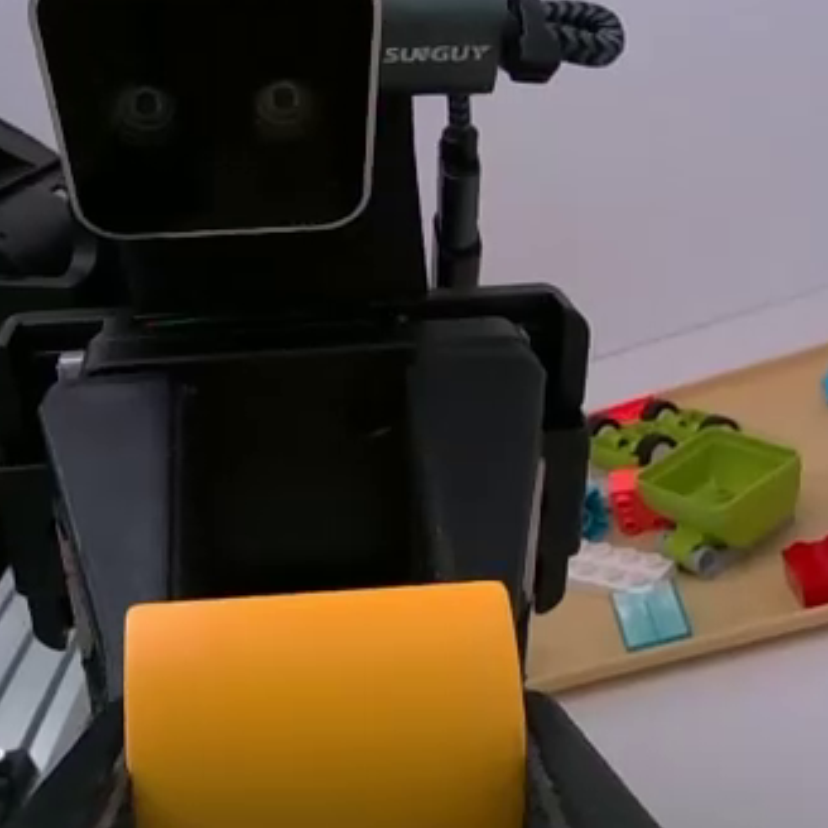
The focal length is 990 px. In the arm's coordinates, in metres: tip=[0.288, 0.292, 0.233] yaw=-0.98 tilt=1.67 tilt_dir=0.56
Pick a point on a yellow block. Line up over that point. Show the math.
Yellow block: pixel (321, 743)
Spot straight below the gripper: below the image
Offset right in the image ≈ 0.004 m
Offset up in the image ≈ -0.014 m, ignoring height (the point only appears above the landing spot because of the viewpoint)
Image right, in the arm's axes = (cos(yaw), sin(yaw)) = (cos(-0.98), sin(-0.98)) = (0.557, -0.830)
Image up, in the arm's axes = (-sin(yaw), cos(yaw)) = (0.830, 0.557)
Move = offset right · image right + offset up · image up = 0.004 · (0.557, -0.830) + (-0.014) · (0.830, 0.557) = (-0.009, -0.011) m
Goal = tip + move = (0.288, 0.292) + (-0.009, -0.011) = (0.279, 0.281) m
Distance to move = √((-0.009)² + (-0.011)²) = 0.014 m
Already lined up (within 0.02 m)? 0.014 < 0.02, so yes
